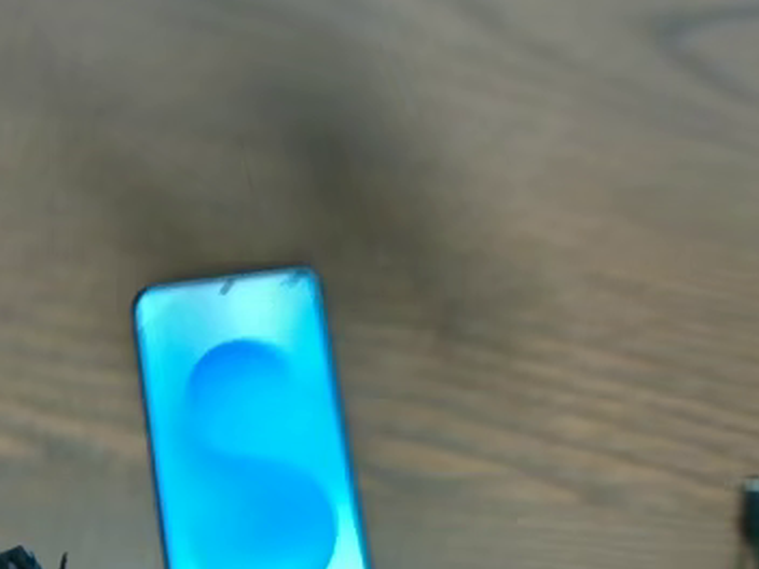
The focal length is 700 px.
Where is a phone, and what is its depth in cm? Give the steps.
Pixel: (266, 557)
Endpoints: (158, 496), (350, 466)
Apparent size = √((350 − 158)² + (496 − 466)²) = 194 px
Real size ≈ 7.3 cm
Depth = focal length × real size / apparent size = 700 × 7.3 / 194 = 26.3 cm
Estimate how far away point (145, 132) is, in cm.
29.8
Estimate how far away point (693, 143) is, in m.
0.352
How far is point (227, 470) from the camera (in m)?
0.267
